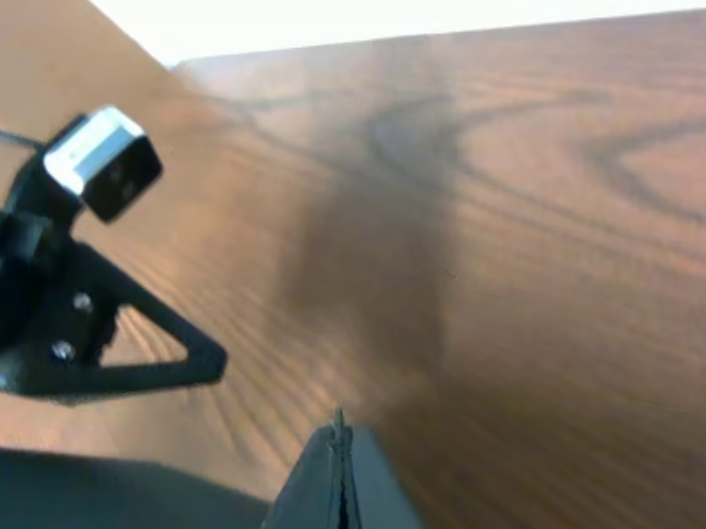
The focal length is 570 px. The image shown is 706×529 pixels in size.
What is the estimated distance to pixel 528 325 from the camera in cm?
28.3

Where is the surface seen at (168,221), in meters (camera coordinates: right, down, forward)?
(-0.191, -0.045, 0.588)

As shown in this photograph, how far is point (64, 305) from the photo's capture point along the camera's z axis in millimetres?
233

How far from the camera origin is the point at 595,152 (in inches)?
12.17

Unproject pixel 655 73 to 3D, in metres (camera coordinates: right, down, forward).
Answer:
(0.163, -0.103, 0.311)

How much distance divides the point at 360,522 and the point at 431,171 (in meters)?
0.331

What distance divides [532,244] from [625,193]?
5.1 centimetres

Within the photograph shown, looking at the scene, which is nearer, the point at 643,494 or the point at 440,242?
the point at 643,494

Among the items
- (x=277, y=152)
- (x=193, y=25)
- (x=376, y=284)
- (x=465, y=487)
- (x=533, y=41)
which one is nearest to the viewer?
(x=465, y=487)

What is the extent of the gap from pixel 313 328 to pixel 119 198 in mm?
152

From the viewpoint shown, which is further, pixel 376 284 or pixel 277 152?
pixel 277 152

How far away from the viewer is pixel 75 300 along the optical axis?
0.773 feet

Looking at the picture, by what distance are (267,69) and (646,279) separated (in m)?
0.480

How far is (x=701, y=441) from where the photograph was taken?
21.6cm

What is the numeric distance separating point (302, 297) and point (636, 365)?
219 mm

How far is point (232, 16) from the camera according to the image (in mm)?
645

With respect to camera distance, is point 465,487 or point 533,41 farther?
point 533,41

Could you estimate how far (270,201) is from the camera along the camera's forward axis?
485mm

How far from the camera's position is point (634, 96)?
31.1cm

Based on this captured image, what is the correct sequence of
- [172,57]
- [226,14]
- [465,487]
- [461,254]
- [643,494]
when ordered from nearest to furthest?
1. [643,494]
2. [465,487]
3. [461,254]
4. [226,14]
5. [172,57]

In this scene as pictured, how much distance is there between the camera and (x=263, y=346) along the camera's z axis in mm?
396

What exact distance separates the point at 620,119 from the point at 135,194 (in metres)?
0.257

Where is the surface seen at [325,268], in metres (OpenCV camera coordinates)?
(-0.019, 0.003, 0.397)
